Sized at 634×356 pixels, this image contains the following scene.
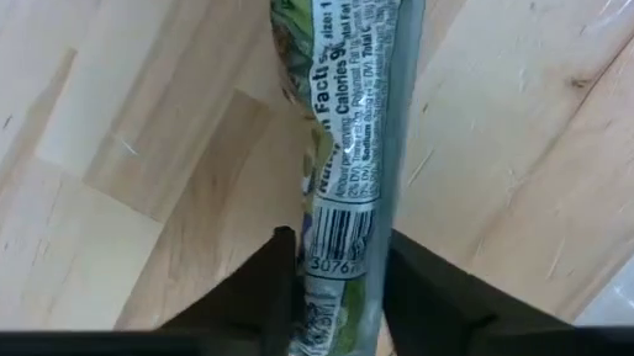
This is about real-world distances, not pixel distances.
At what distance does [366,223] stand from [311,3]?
0.142 feet

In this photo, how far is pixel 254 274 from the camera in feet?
0.250

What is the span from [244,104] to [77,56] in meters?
0.049

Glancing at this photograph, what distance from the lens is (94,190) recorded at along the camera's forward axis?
117mm

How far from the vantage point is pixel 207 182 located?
0.117 meters

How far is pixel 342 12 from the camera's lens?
0.240 ft

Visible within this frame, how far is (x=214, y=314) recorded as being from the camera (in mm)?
61

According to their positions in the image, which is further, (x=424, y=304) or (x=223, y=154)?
(x=223, y=154)

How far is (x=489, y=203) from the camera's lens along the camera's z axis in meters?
0.120

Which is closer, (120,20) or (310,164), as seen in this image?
(310,164)

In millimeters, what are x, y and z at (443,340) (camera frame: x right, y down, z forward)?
(21, 27, 68)

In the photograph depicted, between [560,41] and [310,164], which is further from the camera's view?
[560,41]

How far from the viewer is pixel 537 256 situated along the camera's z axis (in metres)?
0.123

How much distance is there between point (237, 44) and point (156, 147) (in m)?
0.037

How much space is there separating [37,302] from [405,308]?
114mm

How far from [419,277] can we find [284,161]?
0.055m

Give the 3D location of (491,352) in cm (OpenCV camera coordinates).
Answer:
(2.3, 2.4, 5.4)

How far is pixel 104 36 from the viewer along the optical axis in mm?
109

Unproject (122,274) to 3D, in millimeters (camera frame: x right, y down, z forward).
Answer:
(-60, 30, 122)

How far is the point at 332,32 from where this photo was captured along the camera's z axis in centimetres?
7.4

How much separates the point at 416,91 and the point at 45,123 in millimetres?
107
